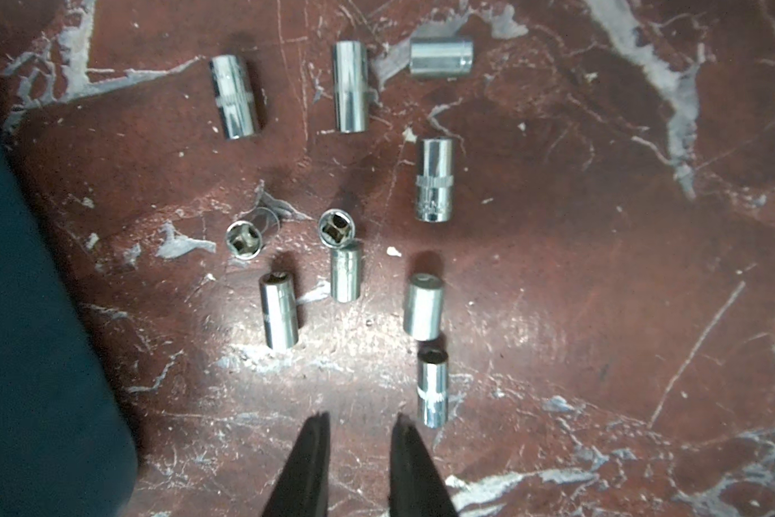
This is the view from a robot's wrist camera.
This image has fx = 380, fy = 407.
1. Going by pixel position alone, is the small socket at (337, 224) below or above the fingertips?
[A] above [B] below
A
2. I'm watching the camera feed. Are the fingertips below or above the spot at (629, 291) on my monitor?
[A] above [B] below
B
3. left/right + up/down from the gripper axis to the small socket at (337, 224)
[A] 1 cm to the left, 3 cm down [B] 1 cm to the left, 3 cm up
B
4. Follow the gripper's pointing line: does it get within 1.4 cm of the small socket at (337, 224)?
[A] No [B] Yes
A
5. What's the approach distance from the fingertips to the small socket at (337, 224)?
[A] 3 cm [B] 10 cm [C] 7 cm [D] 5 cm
D
